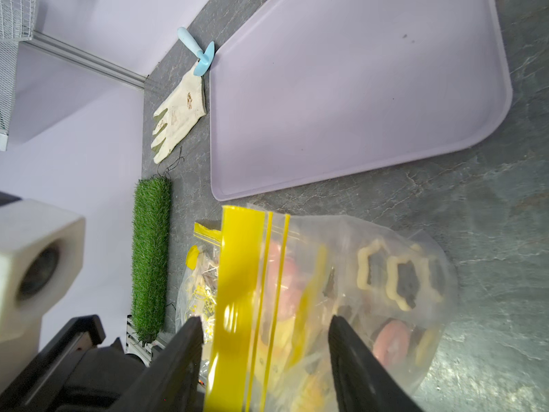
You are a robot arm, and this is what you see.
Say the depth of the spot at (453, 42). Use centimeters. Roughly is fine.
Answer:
~20 cm.
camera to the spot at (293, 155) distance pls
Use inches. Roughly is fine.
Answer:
~12 in.
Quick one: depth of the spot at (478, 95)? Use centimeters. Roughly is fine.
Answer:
~19 cm.
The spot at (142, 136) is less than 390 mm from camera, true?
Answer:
No.
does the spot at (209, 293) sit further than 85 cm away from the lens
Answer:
No.
